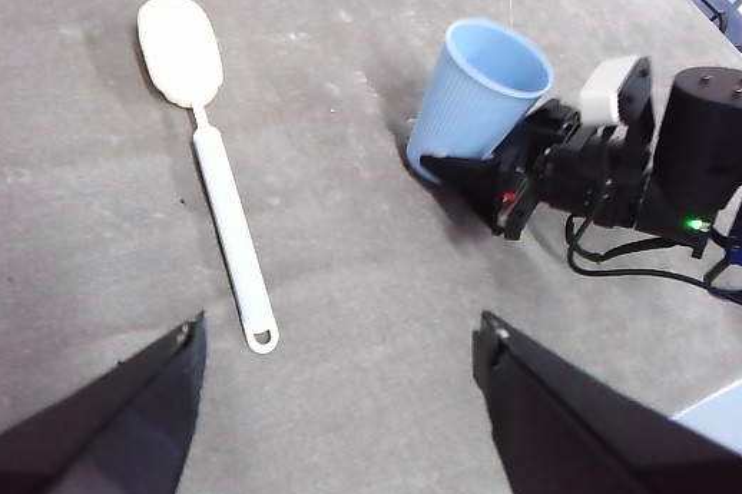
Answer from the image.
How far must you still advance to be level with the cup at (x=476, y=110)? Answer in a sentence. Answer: Only counting the approach direction, the cup at (x=476, y=110) is forward of the fingertip plane by 32.2 centimetres.
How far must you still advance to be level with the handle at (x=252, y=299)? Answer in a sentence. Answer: Only counting the approach direction, the handle at (x=252, y=299) is forward of the fingertip plane by 23.8 centimetres.
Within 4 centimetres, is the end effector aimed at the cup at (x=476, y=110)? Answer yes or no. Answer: No.
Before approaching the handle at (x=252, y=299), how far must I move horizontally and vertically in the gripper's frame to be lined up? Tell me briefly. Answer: The gripper should go 5.4 centimetres left and 12.3 centimetres down.
